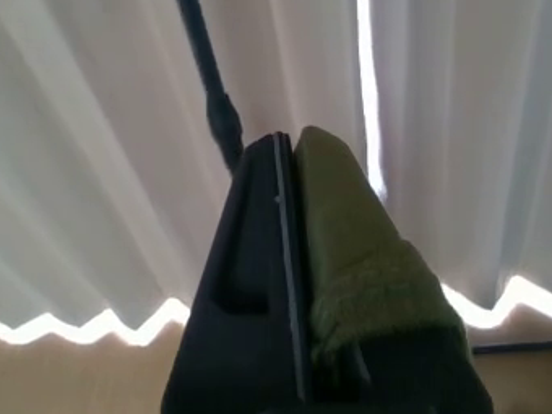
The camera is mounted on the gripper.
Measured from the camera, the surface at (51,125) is 33.3 inches away.
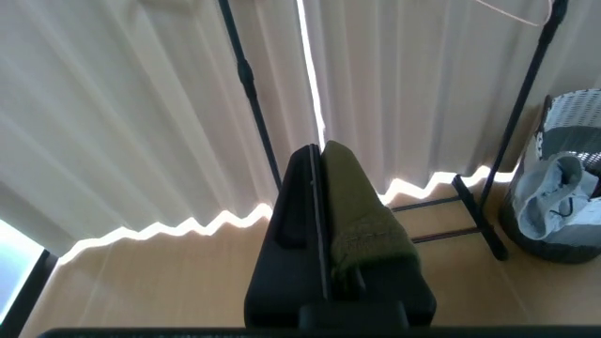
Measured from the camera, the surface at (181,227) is 59.0 inches away.
